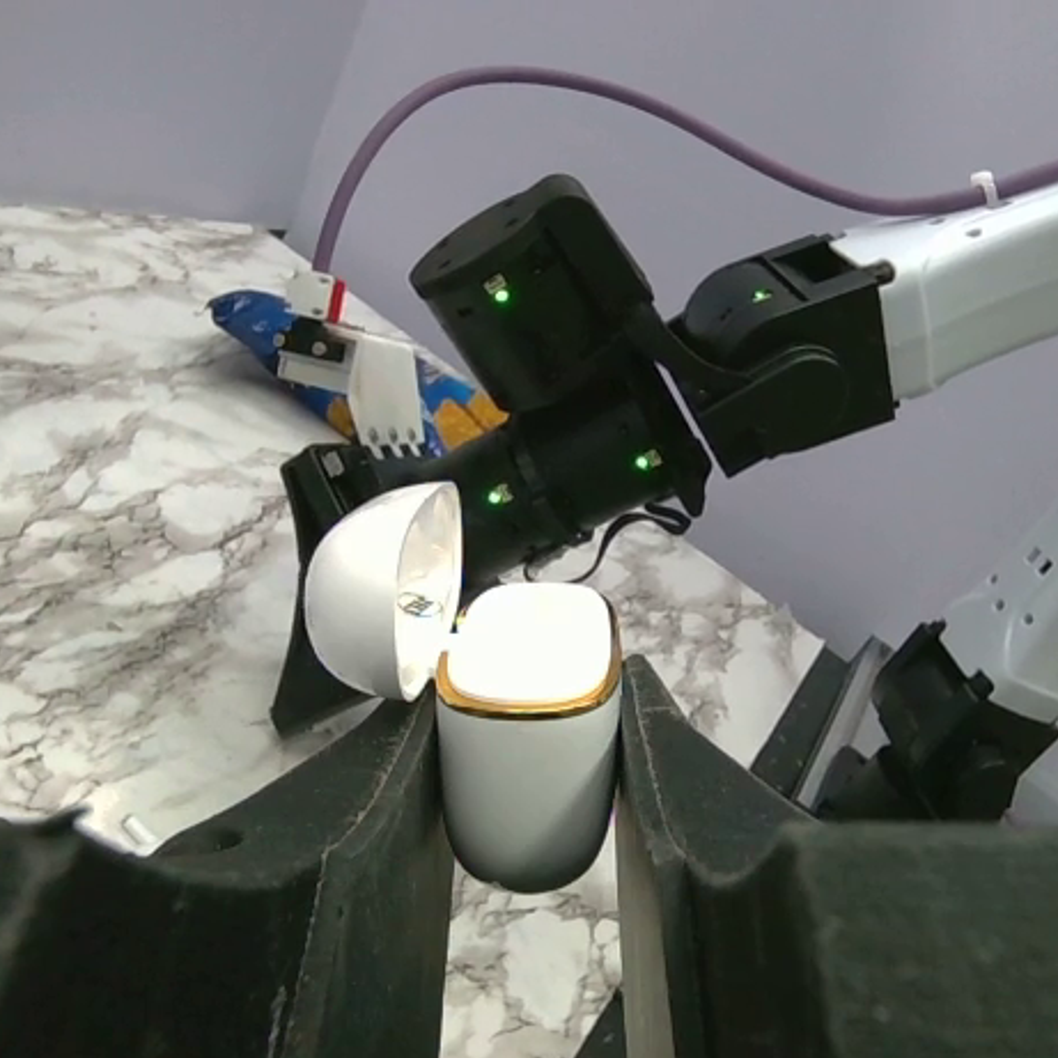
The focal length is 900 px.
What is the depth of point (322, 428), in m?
0.653
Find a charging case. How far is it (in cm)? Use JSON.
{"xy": [529, 675], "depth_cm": 10.6}
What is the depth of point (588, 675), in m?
0.107
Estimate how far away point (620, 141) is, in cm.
79.2
